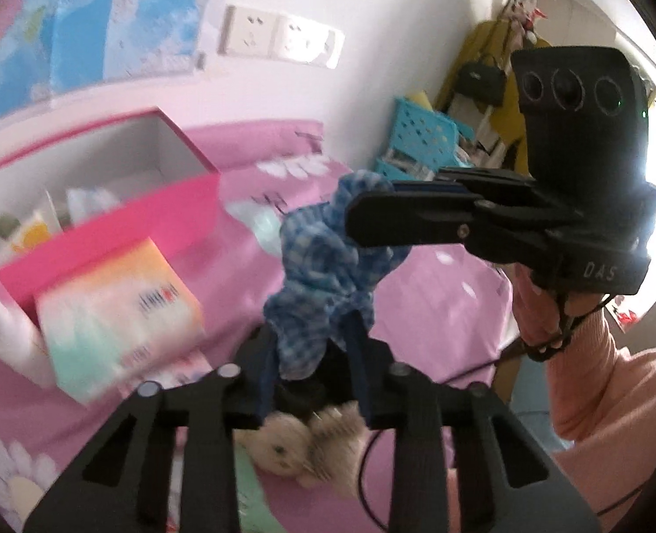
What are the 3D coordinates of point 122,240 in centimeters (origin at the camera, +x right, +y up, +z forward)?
(-16.4, 1.9, 17.1)

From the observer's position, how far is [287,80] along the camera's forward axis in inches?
15.99

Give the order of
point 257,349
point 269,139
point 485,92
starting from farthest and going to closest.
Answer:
point 485,92
point 269,139
point 257,349

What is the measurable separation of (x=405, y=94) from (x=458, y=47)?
17.49 inches

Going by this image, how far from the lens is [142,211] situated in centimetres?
17.1

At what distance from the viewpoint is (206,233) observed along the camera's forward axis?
26.5 cm

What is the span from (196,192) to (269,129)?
302mm

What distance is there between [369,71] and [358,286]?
0.651 meters

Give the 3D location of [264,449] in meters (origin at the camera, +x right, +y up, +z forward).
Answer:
(-0.037, -0.114, 0.135)

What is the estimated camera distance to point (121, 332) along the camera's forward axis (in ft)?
0.438

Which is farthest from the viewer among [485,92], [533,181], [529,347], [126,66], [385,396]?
[485,92]

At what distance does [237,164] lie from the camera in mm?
443

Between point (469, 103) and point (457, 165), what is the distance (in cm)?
45.8

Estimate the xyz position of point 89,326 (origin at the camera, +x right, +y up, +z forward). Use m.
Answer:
(-0.154, -0.043, 0.122)

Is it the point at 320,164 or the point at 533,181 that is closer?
the point at 533,181

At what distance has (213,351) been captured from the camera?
0.202 meters

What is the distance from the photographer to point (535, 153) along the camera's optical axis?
11.4 cm

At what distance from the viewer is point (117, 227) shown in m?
0.159

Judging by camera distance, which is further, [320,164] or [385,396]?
[320,164]

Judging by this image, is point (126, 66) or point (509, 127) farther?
point (509, 127)

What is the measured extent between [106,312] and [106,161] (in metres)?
0.234

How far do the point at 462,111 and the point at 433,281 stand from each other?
0.944 meters

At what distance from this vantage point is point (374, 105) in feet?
2.124
